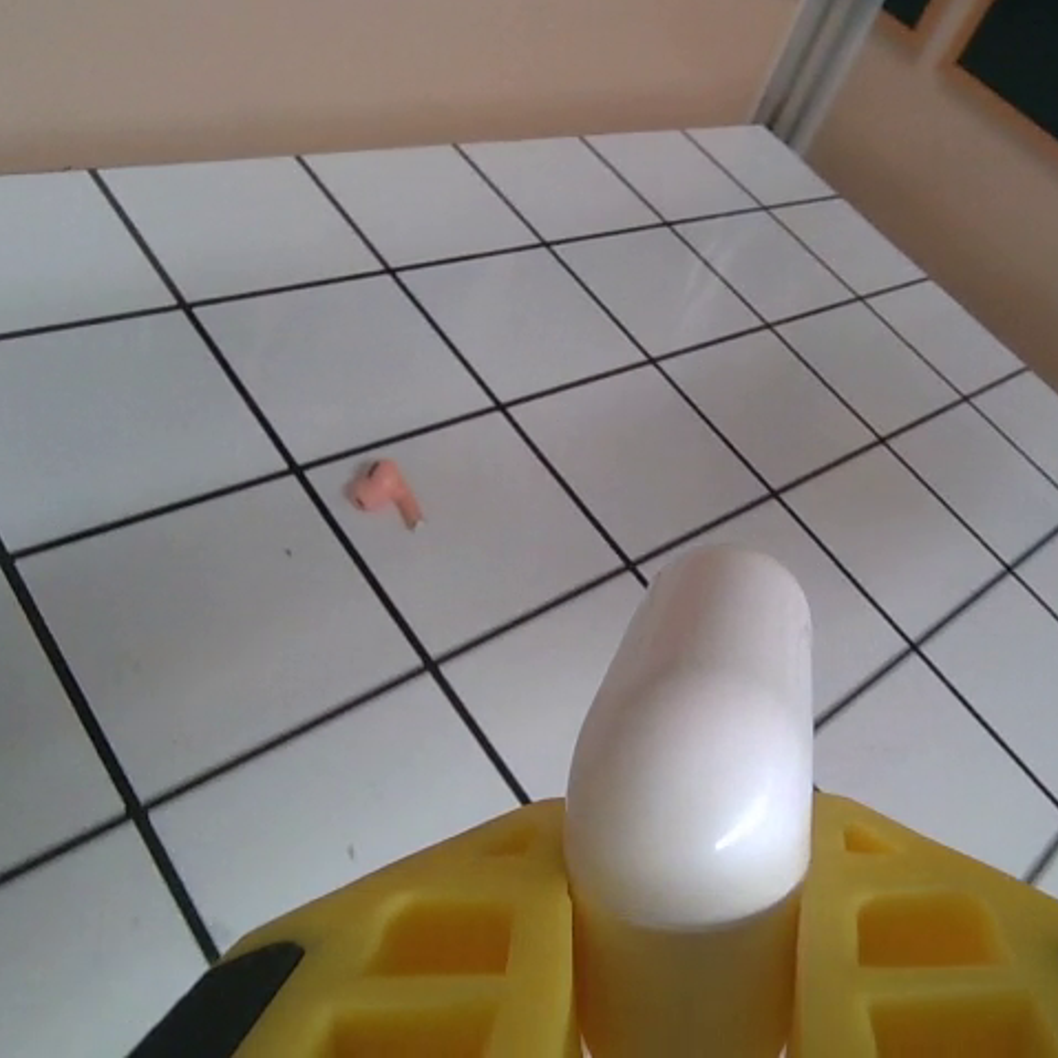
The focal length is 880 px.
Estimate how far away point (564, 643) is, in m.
0.341
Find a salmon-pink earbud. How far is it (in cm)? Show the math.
Location: (381, 484)
Edges: (364, 473), (416, 524)
Apparent span = √((416 − 364)² + (524 − 473)²) = 73 px
Real span ≈ 2.8 cm
Depth = focal length × real span / apparent span = 880 × 2.8 / 73 = 33.8 cm
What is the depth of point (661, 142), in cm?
62.8
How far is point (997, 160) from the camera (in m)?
0.647
